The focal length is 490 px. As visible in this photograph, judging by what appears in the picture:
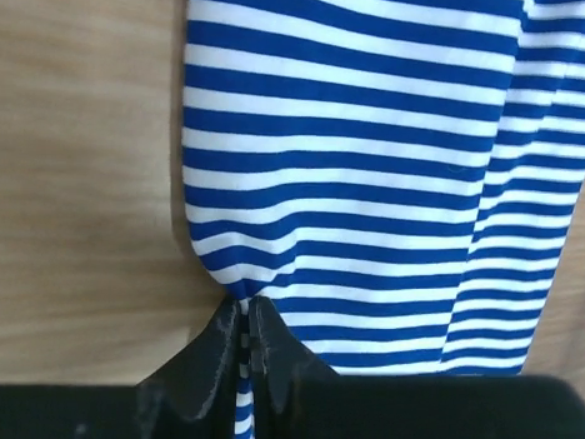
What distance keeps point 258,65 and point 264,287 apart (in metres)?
0.063

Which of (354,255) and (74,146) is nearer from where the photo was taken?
(74,146)

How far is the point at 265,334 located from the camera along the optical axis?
105mm

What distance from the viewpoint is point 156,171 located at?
0.412ft

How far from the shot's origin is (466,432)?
32 millimetres

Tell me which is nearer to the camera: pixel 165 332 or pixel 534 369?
pixel 165 332

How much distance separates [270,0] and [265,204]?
0.052 meters

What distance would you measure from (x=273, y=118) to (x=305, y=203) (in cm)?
3.0

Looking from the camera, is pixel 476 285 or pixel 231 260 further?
pixel 476 285

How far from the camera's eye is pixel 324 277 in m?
0.164

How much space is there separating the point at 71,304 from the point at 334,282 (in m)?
0.083

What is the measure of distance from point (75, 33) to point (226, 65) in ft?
0.118

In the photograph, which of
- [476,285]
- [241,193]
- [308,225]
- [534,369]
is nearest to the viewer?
[241,193]

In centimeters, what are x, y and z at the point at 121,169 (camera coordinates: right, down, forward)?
(-4.3, -1.3, 12.1)

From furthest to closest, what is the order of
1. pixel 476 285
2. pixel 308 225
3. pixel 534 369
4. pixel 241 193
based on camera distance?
1. pixel 534 369
2. pixel 476 285
3. pixel 308 225
4. pixel 241 193

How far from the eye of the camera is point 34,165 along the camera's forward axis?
11.0 cm

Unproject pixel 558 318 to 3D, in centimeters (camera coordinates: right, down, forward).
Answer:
(13.9, 5.2, 26.4)

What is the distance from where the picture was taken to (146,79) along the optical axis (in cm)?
11.8

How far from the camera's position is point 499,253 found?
207 mm

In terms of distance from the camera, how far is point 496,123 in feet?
0.567

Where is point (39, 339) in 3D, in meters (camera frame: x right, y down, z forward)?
(-0.066, 0.031, 0.122)

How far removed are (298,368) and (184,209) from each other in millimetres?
63

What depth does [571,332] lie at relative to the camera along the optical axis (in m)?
0.278
